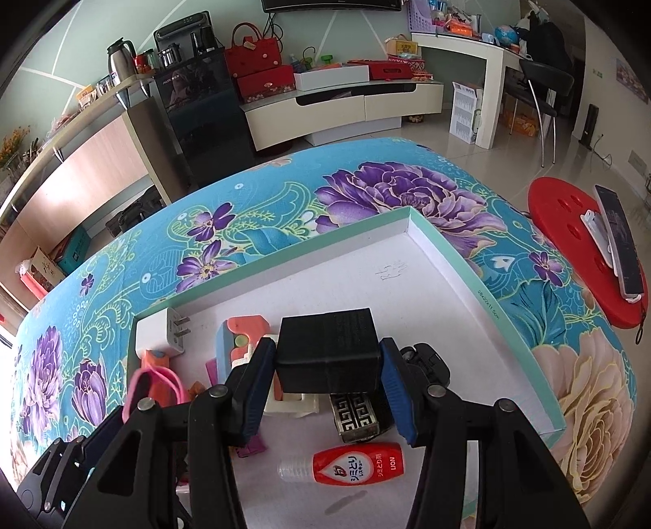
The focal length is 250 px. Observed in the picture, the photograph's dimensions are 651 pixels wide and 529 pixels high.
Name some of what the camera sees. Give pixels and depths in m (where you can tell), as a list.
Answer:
- red stool [570,244]
- patterned black tin [356,415]: 0.122 m
- black cube [330,350]: 0.111 m
- red squeeze bottle [354,464]: 0.111 m
- white charger plug [163,330]: 0.177 m

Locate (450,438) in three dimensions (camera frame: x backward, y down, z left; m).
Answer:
(-0.053, 0.045, -0.036)

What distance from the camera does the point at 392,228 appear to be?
0.734 feet

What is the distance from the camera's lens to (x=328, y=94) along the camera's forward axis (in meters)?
1.030

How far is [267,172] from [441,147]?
1.340m

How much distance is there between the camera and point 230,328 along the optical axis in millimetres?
168

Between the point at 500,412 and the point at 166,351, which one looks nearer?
the point at 500,412

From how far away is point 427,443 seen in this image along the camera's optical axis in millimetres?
62

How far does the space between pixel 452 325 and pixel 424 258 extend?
0.068 meters

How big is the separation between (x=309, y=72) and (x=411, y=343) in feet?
4.388

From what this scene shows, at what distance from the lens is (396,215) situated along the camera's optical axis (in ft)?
0.712

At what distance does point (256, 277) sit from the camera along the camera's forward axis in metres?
0.211

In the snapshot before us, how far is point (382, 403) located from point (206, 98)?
1207 mm

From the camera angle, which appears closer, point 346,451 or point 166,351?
point 346,451

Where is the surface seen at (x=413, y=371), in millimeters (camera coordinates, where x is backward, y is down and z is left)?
(-89, 36, -35)

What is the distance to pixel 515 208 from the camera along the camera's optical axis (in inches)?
9.50

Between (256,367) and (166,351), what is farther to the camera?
(166,351)

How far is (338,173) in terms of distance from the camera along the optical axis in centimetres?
30.3
